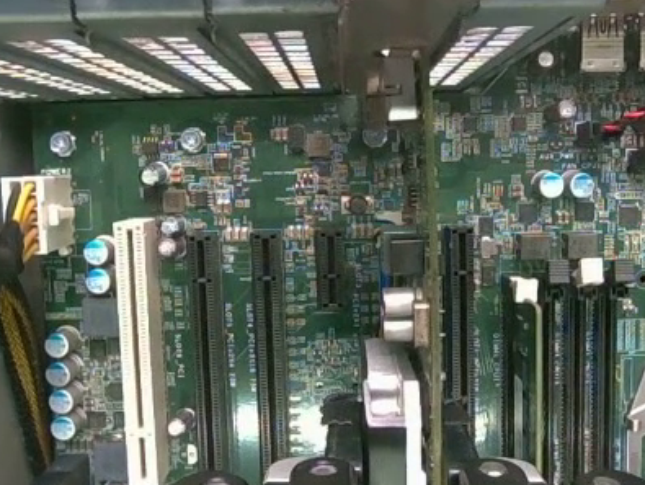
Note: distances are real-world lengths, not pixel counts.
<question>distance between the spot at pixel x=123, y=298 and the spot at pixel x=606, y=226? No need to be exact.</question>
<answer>16 centimetres.</answer>
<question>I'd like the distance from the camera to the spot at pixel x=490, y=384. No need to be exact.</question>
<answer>21 centimetres.</answer>
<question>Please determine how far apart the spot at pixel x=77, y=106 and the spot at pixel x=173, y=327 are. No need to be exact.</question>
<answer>8 centimetres.</answer>
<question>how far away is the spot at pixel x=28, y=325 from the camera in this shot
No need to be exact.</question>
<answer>21 centimetres.</answer>
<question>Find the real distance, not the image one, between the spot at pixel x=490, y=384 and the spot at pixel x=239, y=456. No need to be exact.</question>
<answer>9 centimetres.</answer>
